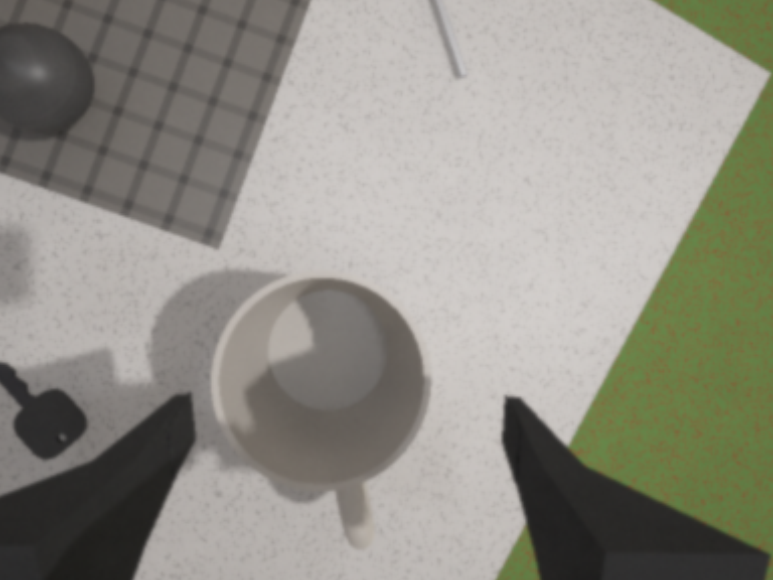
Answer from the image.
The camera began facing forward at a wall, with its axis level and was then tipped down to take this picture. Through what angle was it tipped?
roughly 85 deg
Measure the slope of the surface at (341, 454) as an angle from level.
roughly 85 deg
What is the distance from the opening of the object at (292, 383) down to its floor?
roughly 6.9cm
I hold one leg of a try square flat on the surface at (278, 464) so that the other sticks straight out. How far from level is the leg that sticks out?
roughly 4 deg
